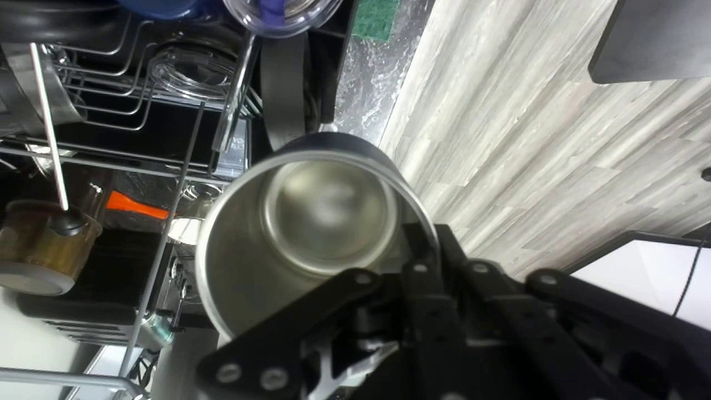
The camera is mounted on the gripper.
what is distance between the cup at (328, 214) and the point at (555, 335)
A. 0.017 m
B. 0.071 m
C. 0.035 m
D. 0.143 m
D.
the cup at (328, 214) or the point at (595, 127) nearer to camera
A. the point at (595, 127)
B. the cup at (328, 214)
B.
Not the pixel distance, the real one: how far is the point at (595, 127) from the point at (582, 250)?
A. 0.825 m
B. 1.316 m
B.
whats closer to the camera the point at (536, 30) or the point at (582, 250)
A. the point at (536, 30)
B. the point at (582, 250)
A.
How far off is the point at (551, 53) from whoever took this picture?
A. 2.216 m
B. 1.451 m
B.
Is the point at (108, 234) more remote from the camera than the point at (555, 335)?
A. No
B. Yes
B.
